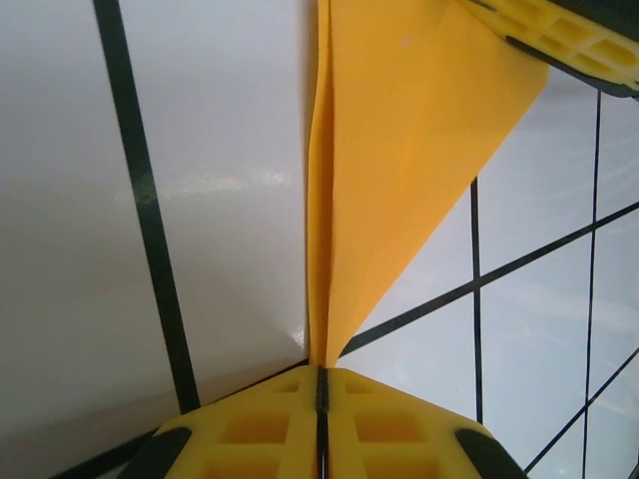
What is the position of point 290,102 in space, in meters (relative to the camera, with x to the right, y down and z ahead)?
(-0.006, -0.030, 0.086)

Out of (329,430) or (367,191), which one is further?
(367,191)

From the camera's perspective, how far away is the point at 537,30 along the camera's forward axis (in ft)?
0.332

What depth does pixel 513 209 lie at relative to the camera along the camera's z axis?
14.5cm

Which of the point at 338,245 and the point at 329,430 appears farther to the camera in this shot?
the point at 338,245

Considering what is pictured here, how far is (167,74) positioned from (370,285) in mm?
69

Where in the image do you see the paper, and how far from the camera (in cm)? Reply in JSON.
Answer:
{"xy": [399, 150], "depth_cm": 10.5}

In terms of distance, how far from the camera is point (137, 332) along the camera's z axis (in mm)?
72

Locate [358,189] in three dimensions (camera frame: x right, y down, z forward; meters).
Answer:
(0.010, -0.013, 0.098)

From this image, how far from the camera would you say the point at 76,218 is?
6.5cm

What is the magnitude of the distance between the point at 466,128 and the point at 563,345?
128 millimetres

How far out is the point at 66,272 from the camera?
0.065 meters

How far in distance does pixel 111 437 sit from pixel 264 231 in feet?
0.159

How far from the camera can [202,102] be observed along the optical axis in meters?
0.074

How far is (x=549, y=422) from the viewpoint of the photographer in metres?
0.186

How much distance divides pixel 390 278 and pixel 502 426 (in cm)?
9.7

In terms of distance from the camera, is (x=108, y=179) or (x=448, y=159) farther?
(x=448, y=159)

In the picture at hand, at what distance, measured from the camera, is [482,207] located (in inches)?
5.23
